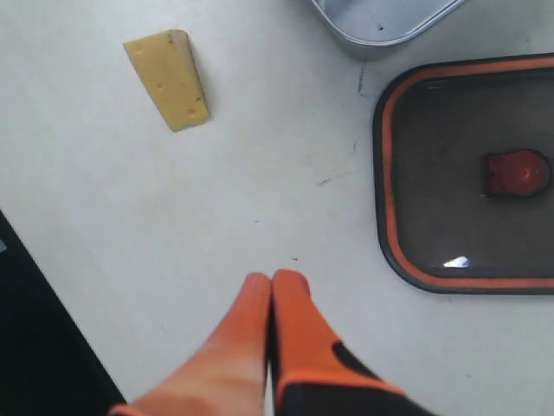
Give me the depth of the lid at column 450, row 173. Measure in cm. Just the number.
Answer:
29.4
Give me the depth of pixel column 145, row 391. Measure in cm. Just the number.
Answer:
31.9
Give me the depth of the cheese at column 169, row 78. Measure in cm. Just the number.
Answer:
30.1
Give me the depth of the lunch box at column 381, row 21. Measure in cm. Just the number.
Answer:
30.6
Give me the depth of pixel column 138, row 92. Measure in cm. Just the number.
Answer:
33.3
